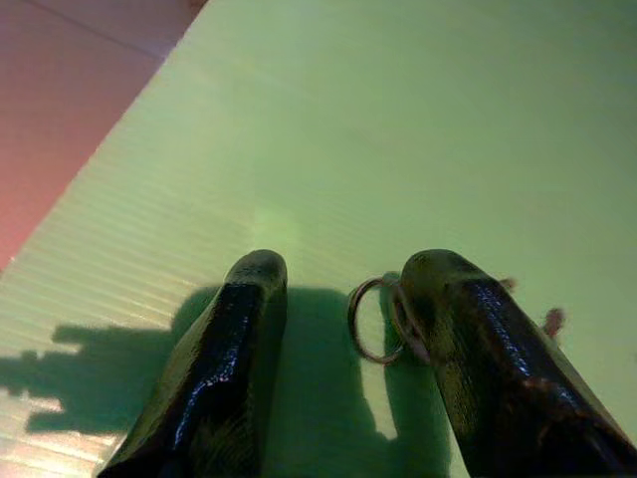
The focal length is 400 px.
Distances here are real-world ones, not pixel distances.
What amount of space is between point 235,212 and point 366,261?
0.136 ft

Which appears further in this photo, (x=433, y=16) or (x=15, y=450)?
(x=433, y=16)

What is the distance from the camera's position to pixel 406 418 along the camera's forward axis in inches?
3.90

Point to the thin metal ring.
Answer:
(370, 319)

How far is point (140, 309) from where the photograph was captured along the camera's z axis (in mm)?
97

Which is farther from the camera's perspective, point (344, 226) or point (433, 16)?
point (433, 16)

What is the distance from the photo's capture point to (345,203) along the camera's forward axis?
127 mm

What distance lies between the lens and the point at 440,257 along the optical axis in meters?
0.100

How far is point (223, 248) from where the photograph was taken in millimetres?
110

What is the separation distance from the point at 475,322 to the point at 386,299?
4.7 cm

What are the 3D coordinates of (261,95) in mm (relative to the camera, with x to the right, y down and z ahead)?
(-19, -50, 139)

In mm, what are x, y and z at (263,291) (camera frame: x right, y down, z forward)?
(-11, 11, 81)

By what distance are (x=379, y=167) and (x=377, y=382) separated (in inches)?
2.85

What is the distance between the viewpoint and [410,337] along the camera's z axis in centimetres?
10.7

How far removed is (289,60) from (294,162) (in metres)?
0.049

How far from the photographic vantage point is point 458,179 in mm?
147

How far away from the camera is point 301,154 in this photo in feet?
0.431
